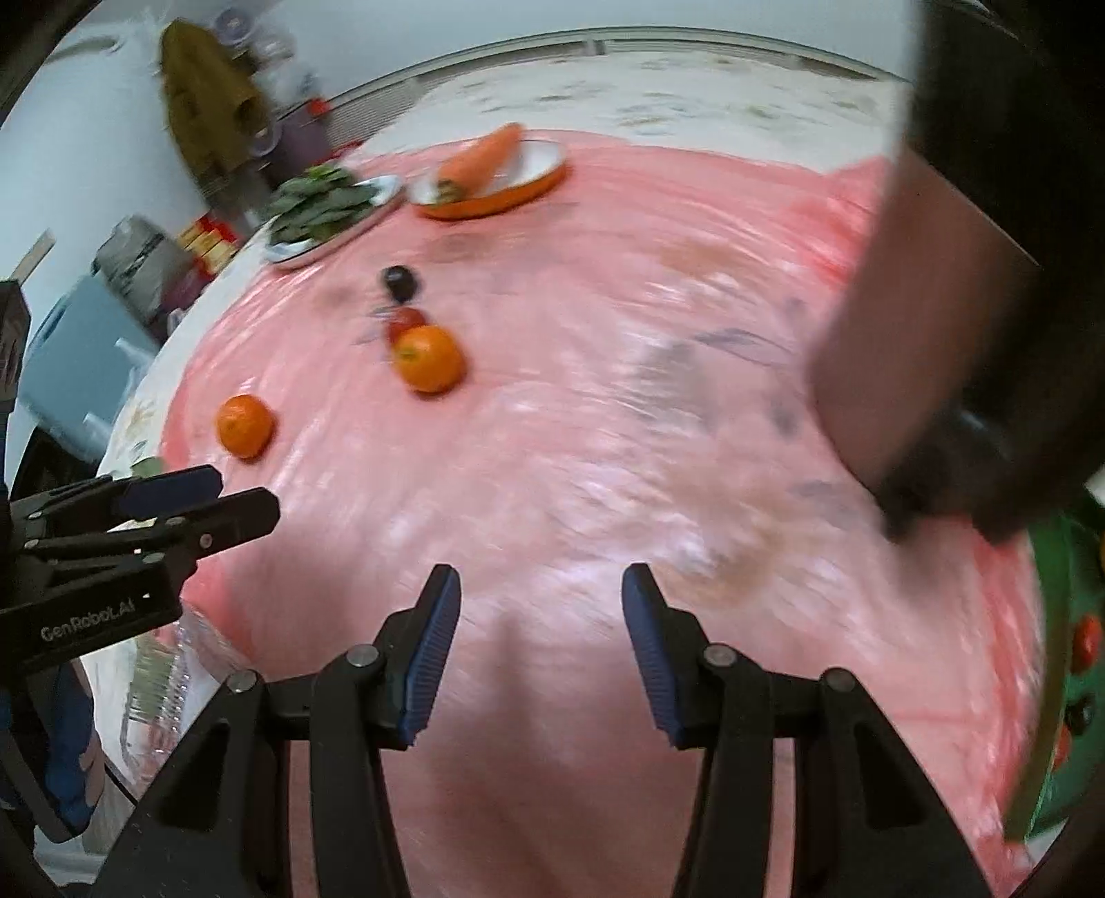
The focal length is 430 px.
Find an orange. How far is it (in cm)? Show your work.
Position in the image: (427, 356)
Edge pixels: (401, 377), (455, 341)
Span in the image = √((455 - 401)² + (377 - 341)²) = 65 px
Actual span ≈ 3.6 cm
Depth = focal length × actual span / span in the image = 430 × 3.6 / 65 = 23.8 cm
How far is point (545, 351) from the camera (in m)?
0.233
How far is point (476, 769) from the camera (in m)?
0.131
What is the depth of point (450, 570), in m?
0.115
